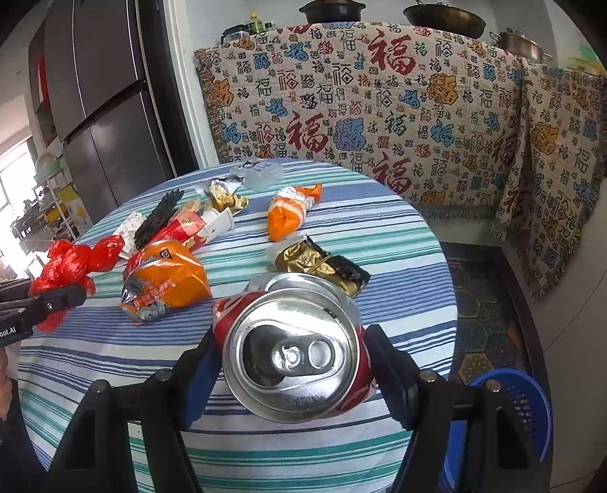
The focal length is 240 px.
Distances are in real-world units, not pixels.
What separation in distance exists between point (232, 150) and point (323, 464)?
2.566 ft

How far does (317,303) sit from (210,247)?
0.22 metres

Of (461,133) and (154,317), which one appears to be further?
(461,133)

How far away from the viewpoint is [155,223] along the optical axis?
268 millimetres

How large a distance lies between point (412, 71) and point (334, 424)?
706 mm

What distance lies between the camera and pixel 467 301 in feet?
2.24

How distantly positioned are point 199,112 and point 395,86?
0.56 m

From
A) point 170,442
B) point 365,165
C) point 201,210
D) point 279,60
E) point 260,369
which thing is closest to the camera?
point 170,442

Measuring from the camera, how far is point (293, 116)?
61.1 centimetres

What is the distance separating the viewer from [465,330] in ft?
1.97

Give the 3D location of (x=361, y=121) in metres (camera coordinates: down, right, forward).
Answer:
(-0.341, 0.158, 0.584)

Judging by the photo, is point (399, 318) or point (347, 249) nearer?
point (399, 318)

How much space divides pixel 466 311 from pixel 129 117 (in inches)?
53.10

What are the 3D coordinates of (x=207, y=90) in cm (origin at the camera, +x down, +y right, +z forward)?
(-47.5, -28.4, 58.0)

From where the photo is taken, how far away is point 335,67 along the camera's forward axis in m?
0.49

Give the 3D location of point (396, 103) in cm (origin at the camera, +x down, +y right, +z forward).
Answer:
(-38.1, 24.9, 52.9)

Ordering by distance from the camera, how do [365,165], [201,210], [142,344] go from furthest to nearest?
[365,165]
[201,210]
[142,344]

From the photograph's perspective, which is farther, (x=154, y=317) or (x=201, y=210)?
(x=201, y=210)

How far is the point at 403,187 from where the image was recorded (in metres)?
0.68

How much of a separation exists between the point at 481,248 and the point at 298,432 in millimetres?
946

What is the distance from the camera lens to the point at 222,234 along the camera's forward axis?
11.53 inches

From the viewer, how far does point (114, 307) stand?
0.21 metres

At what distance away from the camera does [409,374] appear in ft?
0.23
